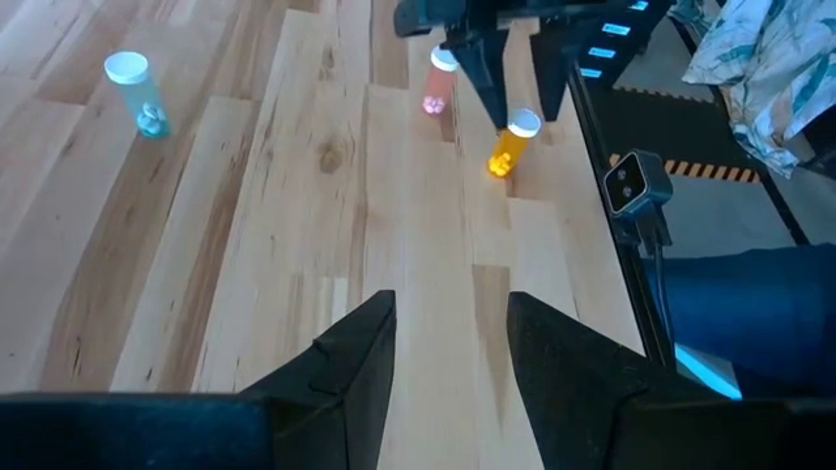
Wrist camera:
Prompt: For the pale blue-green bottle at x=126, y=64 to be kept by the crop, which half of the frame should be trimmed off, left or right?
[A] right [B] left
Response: [A] right

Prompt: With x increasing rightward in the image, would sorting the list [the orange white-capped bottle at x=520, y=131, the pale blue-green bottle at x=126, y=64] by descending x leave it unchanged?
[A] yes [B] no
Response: [A] yes

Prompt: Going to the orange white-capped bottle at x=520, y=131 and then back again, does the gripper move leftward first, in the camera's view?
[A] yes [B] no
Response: [B] no

